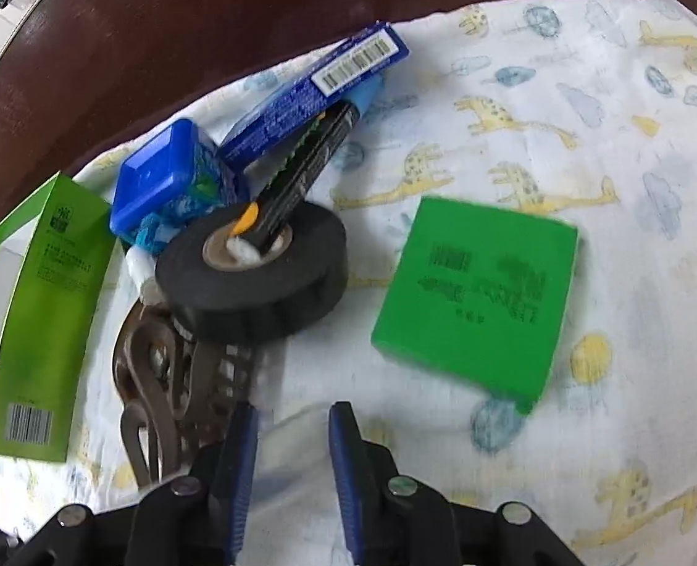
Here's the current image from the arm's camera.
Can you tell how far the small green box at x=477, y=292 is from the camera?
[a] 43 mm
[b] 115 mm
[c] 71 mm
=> b
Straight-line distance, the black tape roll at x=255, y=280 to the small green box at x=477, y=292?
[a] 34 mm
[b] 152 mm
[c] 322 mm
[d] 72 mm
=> d
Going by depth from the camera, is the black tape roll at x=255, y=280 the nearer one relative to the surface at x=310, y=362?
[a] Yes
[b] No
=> a
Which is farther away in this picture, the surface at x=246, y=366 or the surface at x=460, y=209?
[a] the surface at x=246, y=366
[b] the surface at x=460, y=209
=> a
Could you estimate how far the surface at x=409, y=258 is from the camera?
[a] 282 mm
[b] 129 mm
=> b
